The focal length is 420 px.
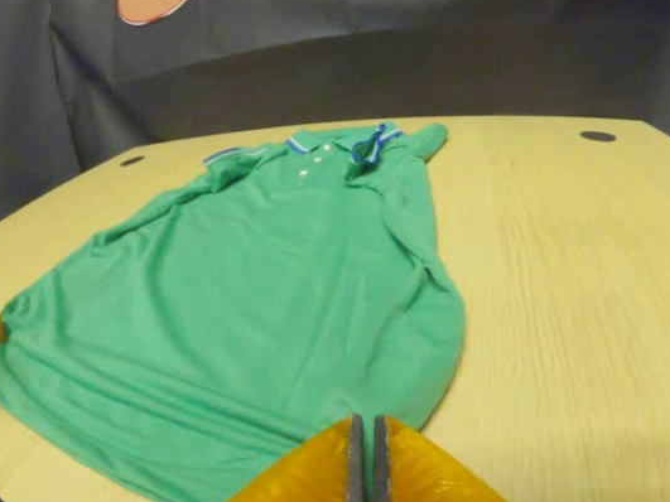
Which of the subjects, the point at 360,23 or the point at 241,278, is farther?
the point at 360,23

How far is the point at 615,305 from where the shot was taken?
0.201 metres

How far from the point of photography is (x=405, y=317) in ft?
0.766

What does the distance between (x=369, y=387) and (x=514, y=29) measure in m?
0.641

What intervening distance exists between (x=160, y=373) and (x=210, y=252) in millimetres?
154

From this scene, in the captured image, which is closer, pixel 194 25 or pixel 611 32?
pixel 611 32

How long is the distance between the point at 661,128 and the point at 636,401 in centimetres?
64.7

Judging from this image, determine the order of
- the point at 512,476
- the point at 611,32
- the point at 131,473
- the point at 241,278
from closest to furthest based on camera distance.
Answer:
the point at 512,476 → the point at 131,473 → the point at 241,278 → the point at 611,32

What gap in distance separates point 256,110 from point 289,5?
25.2 centimetres

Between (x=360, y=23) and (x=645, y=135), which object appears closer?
(x=645, y=135)

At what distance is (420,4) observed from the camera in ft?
1.770

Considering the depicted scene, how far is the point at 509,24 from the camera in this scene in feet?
1.671

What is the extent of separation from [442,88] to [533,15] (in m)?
0.222

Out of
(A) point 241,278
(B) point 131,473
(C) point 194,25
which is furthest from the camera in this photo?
(C) point 194,25

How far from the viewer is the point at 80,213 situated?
520 mm

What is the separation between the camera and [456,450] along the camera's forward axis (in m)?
0.149

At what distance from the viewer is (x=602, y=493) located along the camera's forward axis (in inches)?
4.25

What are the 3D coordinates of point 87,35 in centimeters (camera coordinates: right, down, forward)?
(-67.1, -62.6, 75.7)

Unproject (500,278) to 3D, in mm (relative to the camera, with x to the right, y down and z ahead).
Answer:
(108, 21, 247)

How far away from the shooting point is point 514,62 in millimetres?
550

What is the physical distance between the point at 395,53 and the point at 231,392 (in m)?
0.643

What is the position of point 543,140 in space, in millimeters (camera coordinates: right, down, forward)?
(281, -173, 478)

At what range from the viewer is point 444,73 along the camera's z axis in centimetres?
60.7
